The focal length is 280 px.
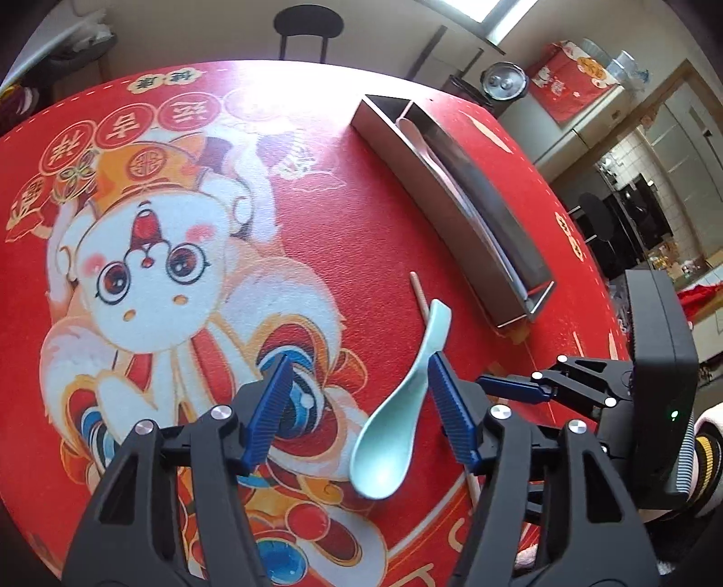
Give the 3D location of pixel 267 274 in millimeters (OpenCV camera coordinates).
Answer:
(-60, -10, 171)

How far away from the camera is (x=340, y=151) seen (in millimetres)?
250

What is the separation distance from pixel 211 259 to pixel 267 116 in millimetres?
174

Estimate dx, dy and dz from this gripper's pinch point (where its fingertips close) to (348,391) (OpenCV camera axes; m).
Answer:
(-0.008, 0.027, 0.031)

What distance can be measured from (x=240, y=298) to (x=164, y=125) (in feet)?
0.65

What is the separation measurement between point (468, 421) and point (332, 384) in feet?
0.33

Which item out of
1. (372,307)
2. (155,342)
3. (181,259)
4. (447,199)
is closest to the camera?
(155,342)

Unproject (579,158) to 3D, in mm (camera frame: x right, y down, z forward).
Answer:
(1604, -971, 1407)

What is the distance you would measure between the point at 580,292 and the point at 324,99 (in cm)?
49.5

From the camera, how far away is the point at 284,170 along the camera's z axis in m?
0.21

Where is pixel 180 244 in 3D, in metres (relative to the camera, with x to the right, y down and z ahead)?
(-0.117, -0.030, 0.152)

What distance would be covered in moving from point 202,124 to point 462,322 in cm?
30.0

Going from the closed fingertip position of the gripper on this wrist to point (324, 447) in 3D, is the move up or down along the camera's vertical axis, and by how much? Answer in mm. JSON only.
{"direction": "down", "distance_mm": 56}

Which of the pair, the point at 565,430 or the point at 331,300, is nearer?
the point at 565,430

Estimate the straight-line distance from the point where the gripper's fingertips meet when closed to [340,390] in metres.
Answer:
0.04

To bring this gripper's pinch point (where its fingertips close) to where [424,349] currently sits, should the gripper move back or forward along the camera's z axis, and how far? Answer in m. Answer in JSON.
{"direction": "forward", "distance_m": 0.043}

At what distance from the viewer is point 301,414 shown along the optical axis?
14.5cm

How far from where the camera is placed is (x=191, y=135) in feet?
0.61

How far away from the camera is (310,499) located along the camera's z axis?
0.12 m

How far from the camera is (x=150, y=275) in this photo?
136 millimetres

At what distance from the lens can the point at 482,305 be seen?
0.24 meters

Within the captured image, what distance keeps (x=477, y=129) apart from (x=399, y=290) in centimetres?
45.7

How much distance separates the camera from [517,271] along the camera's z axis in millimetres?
283

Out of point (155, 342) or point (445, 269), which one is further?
point (445, 269)

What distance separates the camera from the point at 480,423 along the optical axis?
72 millimetres

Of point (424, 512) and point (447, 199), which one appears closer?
point (424, 512)

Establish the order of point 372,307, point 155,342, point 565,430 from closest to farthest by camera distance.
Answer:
point 565,430
point 155,342
point 372,307
